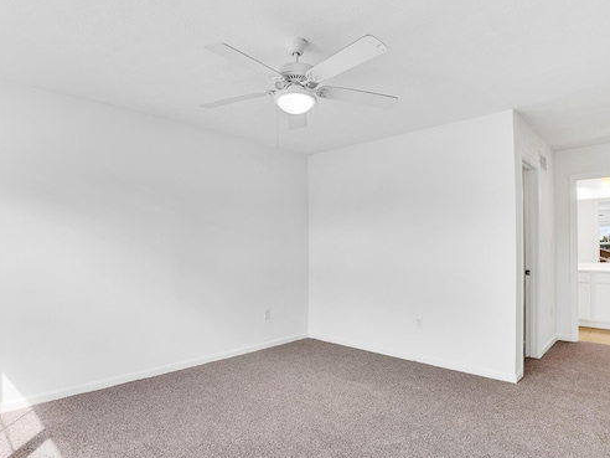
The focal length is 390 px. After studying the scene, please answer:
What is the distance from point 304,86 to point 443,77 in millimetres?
1207

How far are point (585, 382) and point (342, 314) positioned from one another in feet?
7.96

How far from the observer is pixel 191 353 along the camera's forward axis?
389 cm

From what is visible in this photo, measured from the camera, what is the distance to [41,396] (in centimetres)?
289

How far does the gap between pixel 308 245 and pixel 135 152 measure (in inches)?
100

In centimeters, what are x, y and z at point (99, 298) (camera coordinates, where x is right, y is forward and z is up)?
(-178, 326, -60)

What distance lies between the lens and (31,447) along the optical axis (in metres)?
2.25

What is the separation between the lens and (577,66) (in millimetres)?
2767

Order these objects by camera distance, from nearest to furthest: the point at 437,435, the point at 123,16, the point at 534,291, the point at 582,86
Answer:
the point at 123,16, the point at 437,435, the point at 582,86, the point at 534,291

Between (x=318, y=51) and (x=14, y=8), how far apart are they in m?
1.65

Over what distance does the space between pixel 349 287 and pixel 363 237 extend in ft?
2.12

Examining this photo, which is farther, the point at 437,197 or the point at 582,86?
the point at 437,197

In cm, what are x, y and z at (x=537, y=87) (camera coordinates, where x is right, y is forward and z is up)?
(178, 313, 108)

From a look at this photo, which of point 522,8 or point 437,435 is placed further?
point 437,435

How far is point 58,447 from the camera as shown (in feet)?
7.39

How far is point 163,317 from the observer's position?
368 cm

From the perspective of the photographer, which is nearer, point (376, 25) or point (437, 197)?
point (376, 25)

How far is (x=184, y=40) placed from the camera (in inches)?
91.2

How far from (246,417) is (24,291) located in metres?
1.94

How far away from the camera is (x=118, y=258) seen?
3.39m

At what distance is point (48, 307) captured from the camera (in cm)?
297

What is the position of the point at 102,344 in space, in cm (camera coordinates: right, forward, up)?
(-177, 327, -100)

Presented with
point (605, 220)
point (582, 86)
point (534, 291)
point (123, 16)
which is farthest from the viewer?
point (605, 220)
